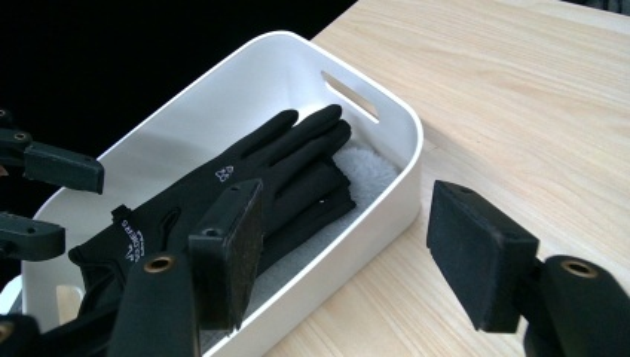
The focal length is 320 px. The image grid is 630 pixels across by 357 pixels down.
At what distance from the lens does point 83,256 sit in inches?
8.61

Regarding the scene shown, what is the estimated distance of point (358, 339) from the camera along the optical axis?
9.00 inches

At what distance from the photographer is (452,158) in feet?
0.90

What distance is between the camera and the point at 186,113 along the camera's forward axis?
0.29 m

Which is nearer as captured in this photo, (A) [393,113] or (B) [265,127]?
(A) [393,113]

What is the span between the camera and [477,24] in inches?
13.45

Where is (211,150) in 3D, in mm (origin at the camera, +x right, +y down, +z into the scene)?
(-105, -28, 331)

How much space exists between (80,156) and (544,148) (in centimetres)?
33.1

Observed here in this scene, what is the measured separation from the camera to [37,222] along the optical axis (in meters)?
0.16

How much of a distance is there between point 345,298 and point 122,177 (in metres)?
0.22

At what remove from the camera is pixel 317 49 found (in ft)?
0.83

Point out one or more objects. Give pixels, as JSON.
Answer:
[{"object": "glove", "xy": [245, 179]}]

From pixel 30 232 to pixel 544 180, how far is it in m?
0.32

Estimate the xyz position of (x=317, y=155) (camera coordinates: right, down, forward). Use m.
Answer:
(0.002, -0.016, 0.220)

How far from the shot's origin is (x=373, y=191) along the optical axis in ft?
0.72

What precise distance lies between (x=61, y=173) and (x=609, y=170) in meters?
0.37

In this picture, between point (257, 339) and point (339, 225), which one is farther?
point (339, 225)
